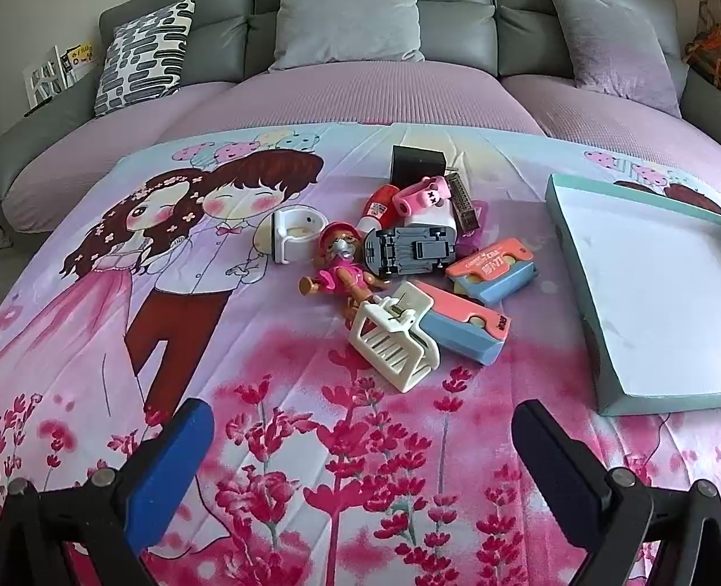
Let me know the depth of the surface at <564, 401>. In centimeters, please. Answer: 18.3
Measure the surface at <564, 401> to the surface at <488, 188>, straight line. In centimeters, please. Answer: 23.4
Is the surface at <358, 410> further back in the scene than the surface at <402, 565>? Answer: yep
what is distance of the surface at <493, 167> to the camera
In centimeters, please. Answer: 36.5
